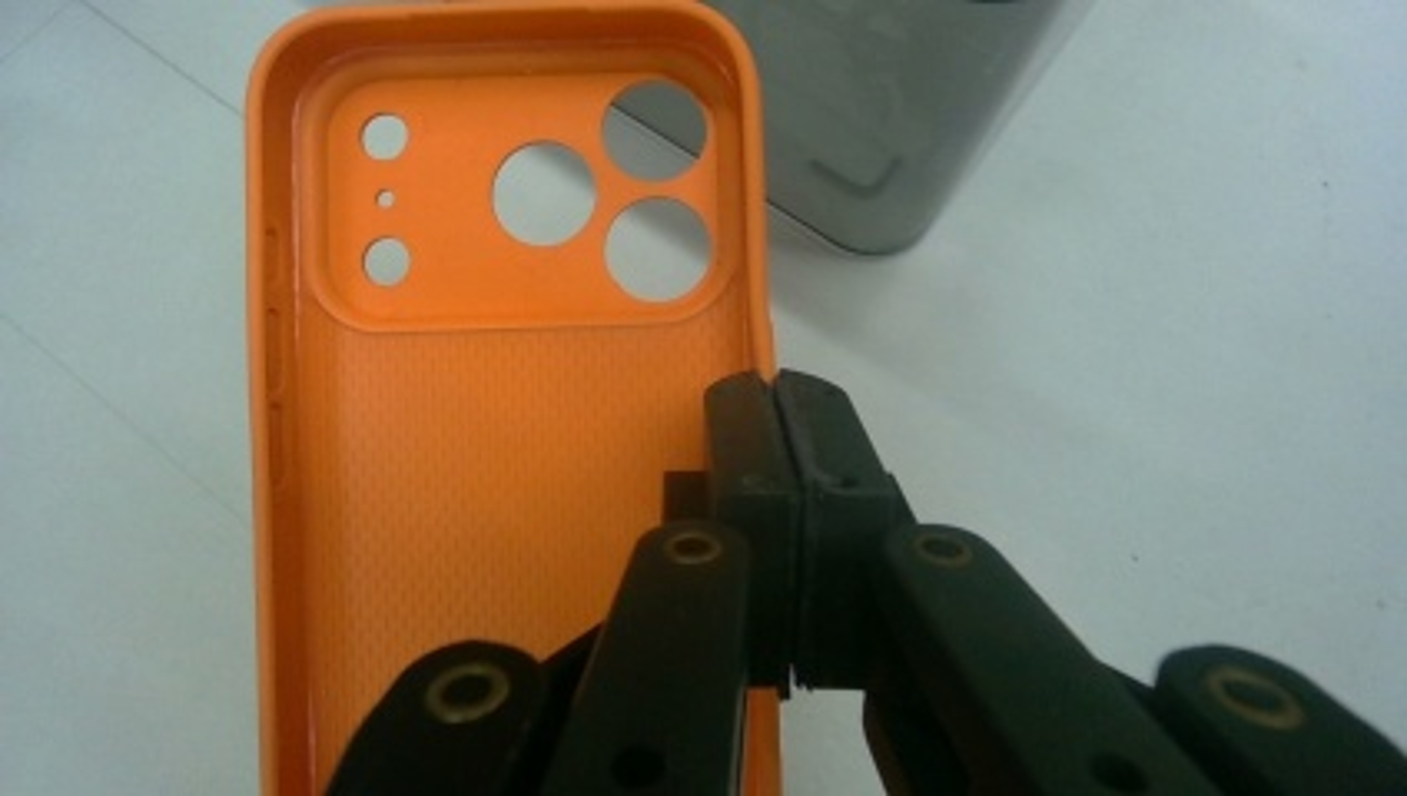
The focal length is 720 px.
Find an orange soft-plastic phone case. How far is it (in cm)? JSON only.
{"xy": [476, 386], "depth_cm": 9.6}
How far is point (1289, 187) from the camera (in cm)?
21.8
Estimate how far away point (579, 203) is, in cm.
22.3
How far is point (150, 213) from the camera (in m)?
0.227
